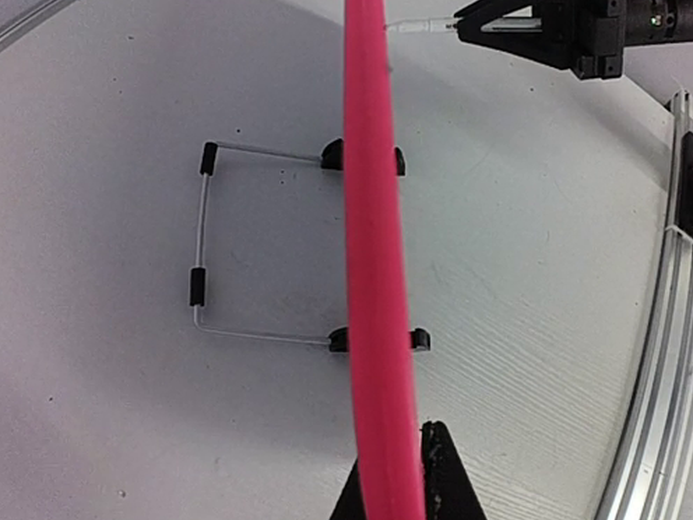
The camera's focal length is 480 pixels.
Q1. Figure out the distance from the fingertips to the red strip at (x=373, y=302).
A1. roughly 5.7 cm

